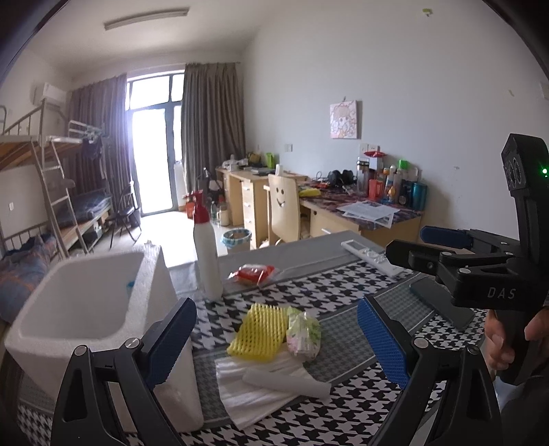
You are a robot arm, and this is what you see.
The distance from the camera to the spot at (121, 160) is one hundred five inches.
From the look of it, the houndstooth tablecloth at pixel (318, 298) is fifteen inches from the camera.
From where the picture was taken, the spot at (388, 188) is about forty-two inches away.
The actual distance between the houndstooth tablecloth at pixel (318, 298) and the green-and-white soft packet at pixel (303, 334) is close to five inches.
The distance between the lens and the green-and-white soft packet at pixel (303, 334) is eleven inches.
Of the spot at (412, 172) and the spot at (320, 400), the lower depth value goes to the spot at (320, 400).
